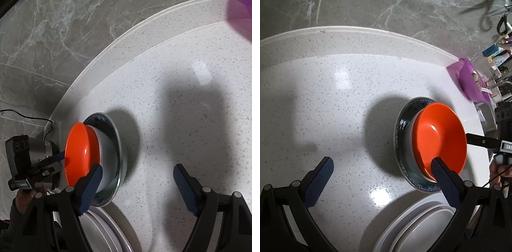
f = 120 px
(1) please estimate depth for the surface at 221,67
Report lengths in cm. Return JSON.
Solution: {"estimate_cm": 11.2}
(2) Please report the distance between the lens and the surface at 46,60. Report lengths in cm. Return JSON.
Solution: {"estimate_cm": 23.2}
(3) Guess how far the surface at 130,135 is from the lens. Report lengths in cm. Return JSON.
Solution: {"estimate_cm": 20.1}
(4) i need the depth for the surface at 150,227
Report lengths in cm. Return JSON.
Solution: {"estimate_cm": 13.1}
(5) how far away is the surface at 237,111 from the camera in this shot
Report lengths in cm. Return JSON.
Solution: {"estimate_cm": 9.3}
(6) Check whether the distance from the camera to the surface at 204,193 exceeds 10 cm. Return JSON.
Solution: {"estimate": false}
